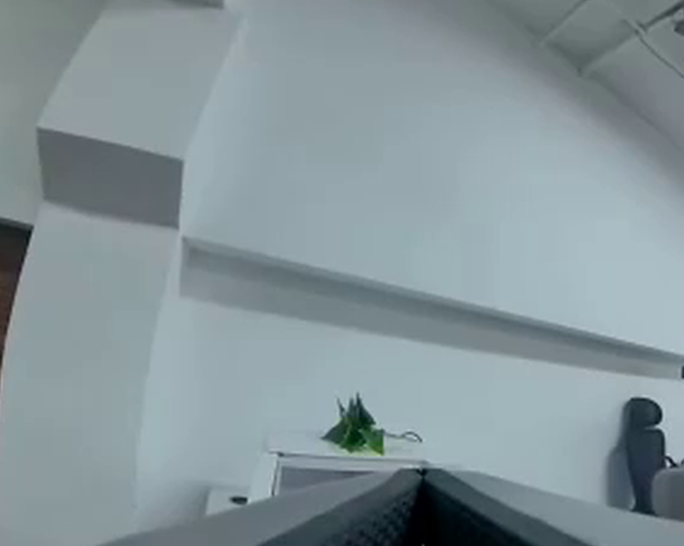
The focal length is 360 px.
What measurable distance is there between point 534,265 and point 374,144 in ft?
2.56

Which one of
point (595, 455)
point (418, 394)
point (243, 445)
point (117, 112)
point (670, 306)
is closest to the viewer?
point (117, 112)

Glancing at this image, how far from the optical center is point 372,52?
1.34 metres

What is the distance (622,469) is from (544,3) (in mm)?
2606

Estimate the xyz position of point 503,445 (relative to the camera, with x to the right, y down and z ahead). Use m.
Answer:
(0.636, 0.708, 1.292)

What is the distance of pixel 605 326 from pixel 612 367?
36.1 centimetres

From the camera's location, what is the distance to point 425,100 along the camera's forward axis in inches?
53.43

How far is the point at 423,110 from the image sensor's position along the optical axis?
1341 mm

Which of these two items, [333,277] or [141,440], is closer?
[141,440]

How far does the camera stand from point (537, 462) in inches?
51.74

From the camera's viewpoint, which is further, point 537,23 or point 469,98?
point 537,23

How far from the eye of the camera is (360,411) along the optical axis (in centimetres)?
83.7

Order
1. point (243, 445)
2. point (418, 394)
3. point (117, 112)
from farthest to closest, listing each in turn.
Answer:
point (418, 394), point (243, 445), point (117, 112)

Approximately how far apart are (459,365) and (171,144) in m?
1.19

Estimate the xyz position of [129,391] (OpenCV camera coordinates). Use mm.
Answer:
(-551, 292, 882)

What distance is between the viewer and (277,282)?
1228 millimetres

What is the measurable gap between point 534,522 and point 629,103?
287.6 cm

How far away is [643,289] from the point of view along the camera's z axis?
5.001 ft

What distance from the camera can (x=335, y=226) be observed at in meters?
1.14

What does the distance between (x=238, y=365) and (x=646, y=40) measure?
262.8 cm

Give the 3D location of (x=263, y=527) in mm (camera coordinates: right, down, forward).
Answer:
(-19, 54, 69)

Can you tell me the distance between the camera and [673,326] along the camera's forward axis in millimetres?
1559

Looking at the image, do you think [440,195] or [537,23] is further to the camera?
[537,23]
